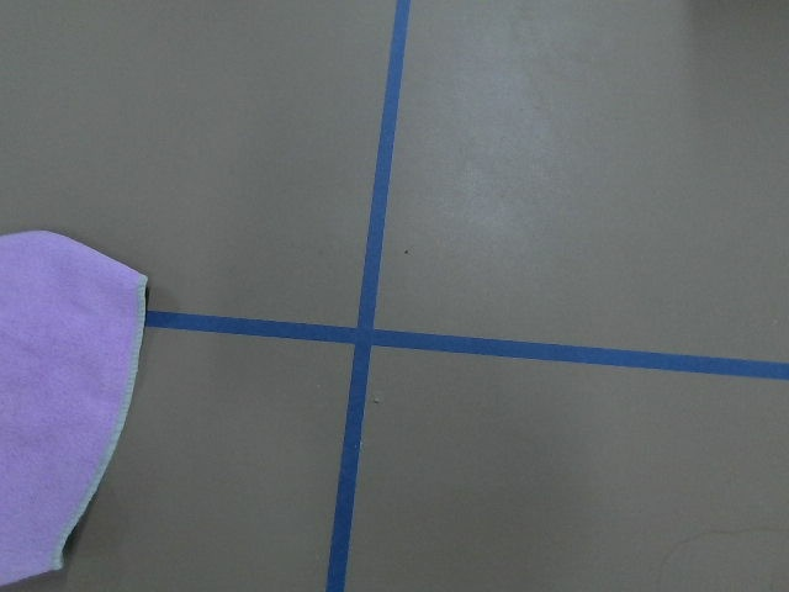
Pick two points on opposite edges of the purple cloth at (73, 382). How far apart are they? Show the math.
True size ~ 16.5 cm
Opposite edges: (73, 241), (73, 527)
Size in pixels = 527 - 241 = 286 px
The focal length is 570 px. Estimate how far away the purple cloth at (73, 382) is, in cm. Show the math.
Depth = focal length * true size / size in pixels = 570 * 16.5 / 286 = 32.9 cm
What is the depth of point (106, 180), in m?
0.38
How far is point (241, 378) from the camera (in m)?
0.34
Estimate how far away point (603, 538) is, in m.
0.31
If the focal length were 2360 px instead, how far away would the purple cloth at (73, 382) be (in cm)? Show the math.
Depth = focal length * true size / size in pixels = 2360 * 16.5 / 286 = 136.2 cm
